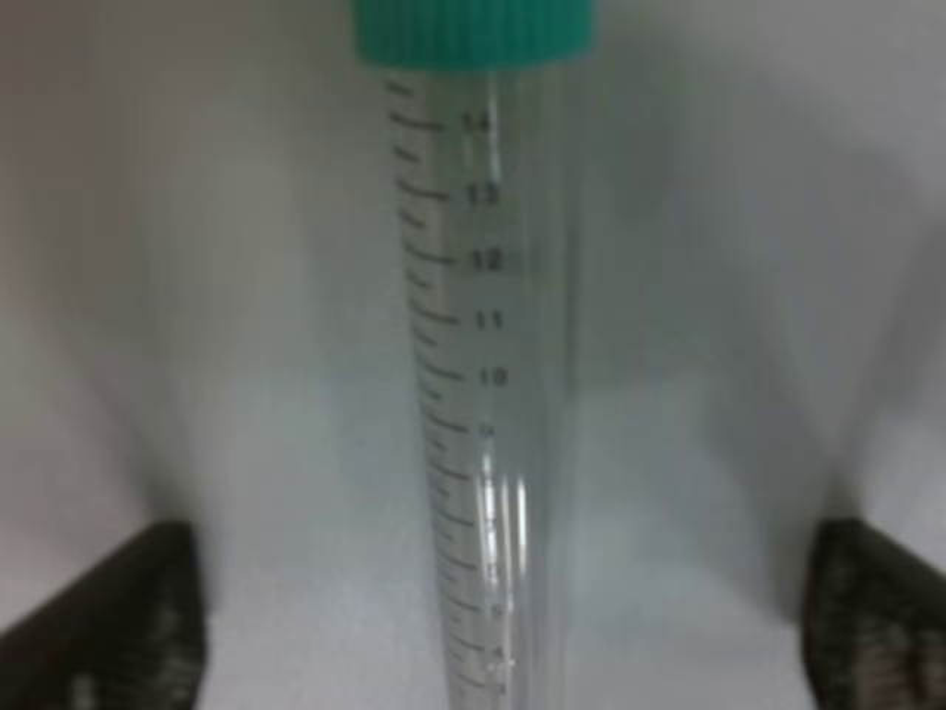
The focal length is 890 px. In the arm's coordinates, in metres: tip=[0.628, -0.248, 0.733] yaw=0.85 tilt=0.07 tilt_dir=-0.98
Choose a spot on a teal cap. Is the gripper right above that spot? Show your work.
Teal cap: pixel (473, 30)
Spot straight below the gripper: (504, 589)
Offset right in the image ~ -0.003 m
Offset up in the image ~ 0.072 m
Image right, in the arm's axes = (cos(yaw), sin(yaw)) = (cos(0.85), sin(0.85)) = (0.660, 0.751)
Image up, in the arm's axes = (-sin(yaw), cos(yaw)) = (-0.751, 0.660)
Move = offset right * image right + offset up * image up = -0.003 * (0.660, 0.751) + 0.072 * (-0.751, 0.660) = (-0.056, 0.045) m
New position = tip + move = (0.628, -0.248) + (-0.056, 0.045) = (0.572, -0.203) m
Distance to move = sqrt((-0.056)**2 + 0.045**2) = 0.072 m
Lined up (within 0.02 m)? 0.072 >= 0.02, so no
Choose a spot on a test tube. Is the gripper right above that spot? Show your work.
Test tube: pixel (473, 416)
Spot straight below the gripper: (504, 589)
Offset right in the image ~ -0.003 m
Offset up in the image ~ 0.029 m
Image right, in the arm's axes = (cos(yaw), sin(yaw)) = (cos(0.85), sin(0.85)) = (0.660, 0.751)
Image up, in the arm's axes = (-sin(yaw), cos(yaw)) = (-0.751, 0.660)
Move = offset right * image right + offset up * image up = -0.003 * (0.660, 0.751) + 0.029 * (-0.751, 0.660) = (-0.024, 0.017) m
New position = tip + move = (0.628, -0.248) + (-0.024, 0.017) = (0.604, -0.231) m
Distance to move = sqrt((-0.024)**2 + 0.017**2) = 0.029 m
Lined up (within 0.02 m)? 0.029 >= 0.02, so no
